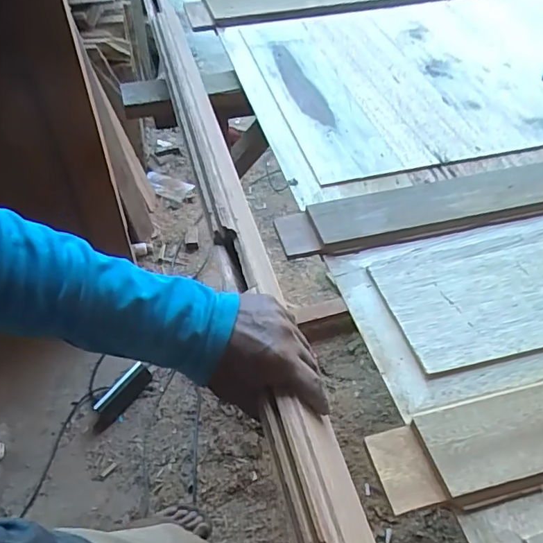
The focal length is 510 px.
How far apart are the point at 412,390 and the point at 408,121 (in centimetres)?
53.8

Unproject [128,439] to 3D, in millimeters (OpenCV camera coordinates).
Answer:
(-411, 483, 1418)

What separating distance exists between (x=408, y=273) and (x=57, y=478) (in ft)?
3.876

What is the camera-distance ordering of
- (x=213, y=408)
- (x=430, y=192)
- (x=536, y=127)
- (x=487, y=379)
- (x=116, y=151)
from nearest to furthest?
(x=487, y=379) → (x=430, y=192) → (x=536, y=127) → (x=213, y=408) → (x=116, y=151)

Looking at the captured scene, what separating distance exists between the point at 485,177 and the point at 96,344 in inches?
24.04

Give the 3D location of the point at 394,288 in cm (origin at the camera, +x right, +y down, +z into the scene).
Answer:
(14.7, 2.1, 61.0)

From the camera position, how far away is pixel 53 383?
5.056 feet

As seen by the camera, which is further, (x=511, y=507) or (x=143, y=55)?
(x=143, y=55)

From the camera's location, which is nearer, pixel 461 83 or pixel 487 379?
pixel 487 379

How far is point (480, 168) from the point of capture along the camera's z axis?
79.8 cm

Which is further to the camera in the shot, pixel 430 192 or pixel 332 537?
pixel 430 192

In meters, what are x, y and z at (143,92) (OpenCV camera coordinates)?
(-0.237, -0.329, 0.947)

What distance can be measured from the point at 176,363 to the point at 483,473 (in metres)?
0.291

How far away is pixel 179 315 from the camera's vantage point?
40.4 centimetres

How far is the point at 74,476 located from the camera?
4.427ft

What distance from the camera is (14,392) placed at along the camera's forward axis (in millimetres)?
1578

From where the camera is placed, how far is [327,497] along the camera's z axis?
1.169 ft

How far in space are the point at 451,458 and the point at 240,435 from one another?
97.7 centimetres

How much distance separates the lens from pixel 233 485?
1.277m

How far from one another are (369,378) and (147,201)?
1.119 metres

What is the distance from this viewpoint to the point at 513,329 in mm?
570

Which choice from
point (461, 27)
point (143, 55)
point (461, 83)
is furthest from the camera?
point (143, 55)

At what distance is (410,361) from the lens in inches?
21.56
